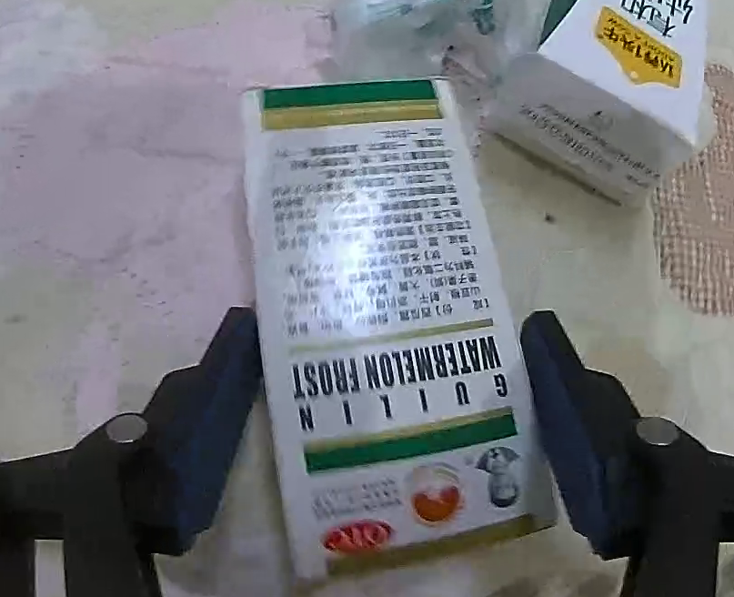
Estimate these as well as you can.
What's the distance from my viewpoint to the spot at pixel <417, 349>?
A. 112 millimetres B. 179 millimetres
Answer:
A. 112 millimetres
Judging from the image, how far is the spot at pixel <439, 242> from the spot at pixel <0, 230>?
A. 200 millimetres B. 115 millimetres
Answer:
B. 115 millimetres
i need the depth for the spot at pixel <439, 242>
A. 119 millimetres B. 69 millimetres
Answer:
A. 119 millimetres
Find the distance between the spot at pixel <2, 218> and the camera.
A. 616 millimetres B. 216 millimetres C. 365 millimetres D. 128 millimetres
Answer:
D. 128 millimetres
what is distance of the spot at pixel <104, 156> to the camera
A. 137 millimetres B. 265 millimetres
Answer:
A. 137 millimetres
How far is the spot at pixel <0, 230> from where the picture was taken?
A. 128 millimetres B. 33 millimetres C. 65 millimetres
Answer:
A. 128 millimetres
what depth is the spot at pixel <106, 239> at
A. 132 millimetres B. 287 millimetres
Answer:
A. 132 millimetres
